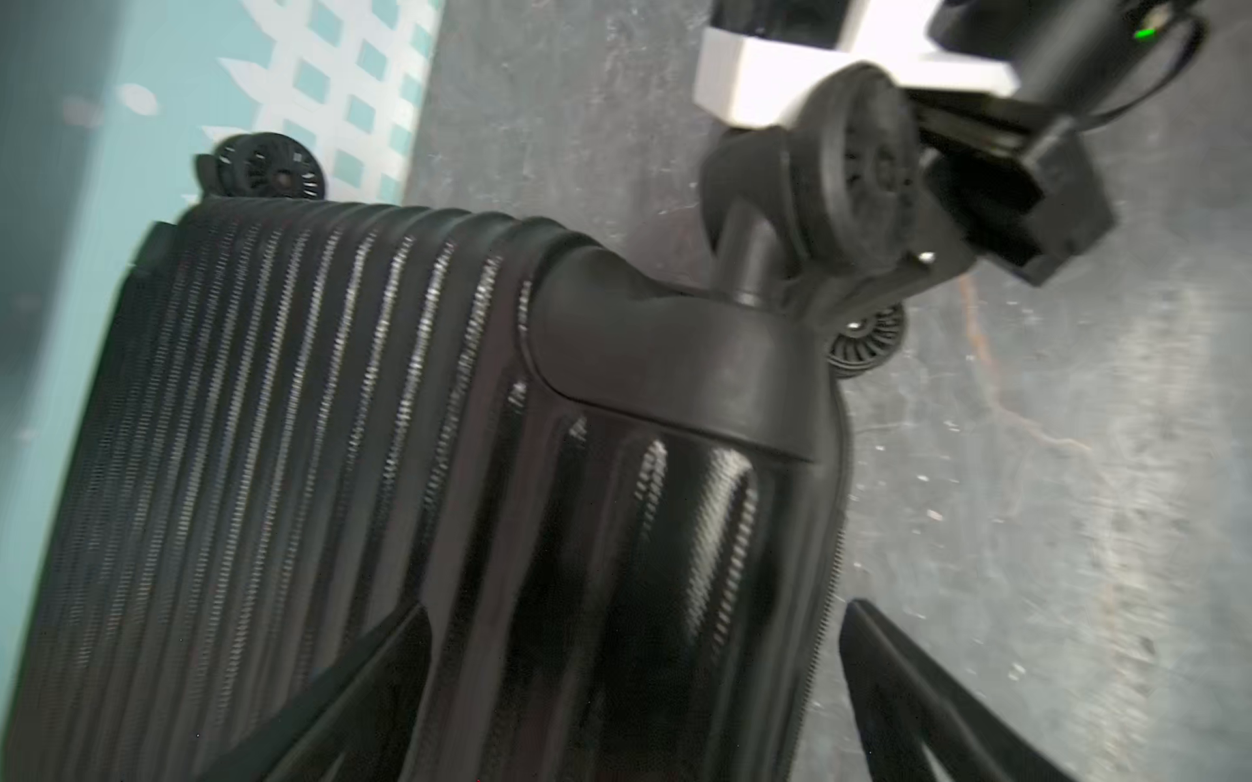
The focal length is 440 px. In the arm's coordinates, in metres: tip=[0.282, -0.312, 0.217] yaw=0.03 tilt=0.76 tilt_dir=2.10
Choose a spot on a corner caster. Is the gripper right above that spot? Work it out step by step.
Corner caster: at (853, 163)
Where the gripper would land: (765, 523)
Error right in the image: about 0.053 m
Error up in the image: about 0.101 m
Image right, in the arm's axes = (cos(yaw), sin(yaw)) = (cos(0.03), sin(0.03)) = (1.000, 0.030)
Image up, in the arm's axes = (-sin(yaw), cos(yaw)) = (-0.030, 1.000)
Move = error right * image right + error up * image up = 0.053 * (1.000, 0.030) + 0.101 * (-0.030, 1.000) = (0.050, 0.103) m
Goal = tip + move = (0.282, -0.312) + (0.050, 0.103) = (0.332, -0.209) m
Distance to move = sqrt(0.050^2 + 0.103^2) = 0.114 m
Lined up (within 0.02 m)? 0.114 >= 0.02, so no
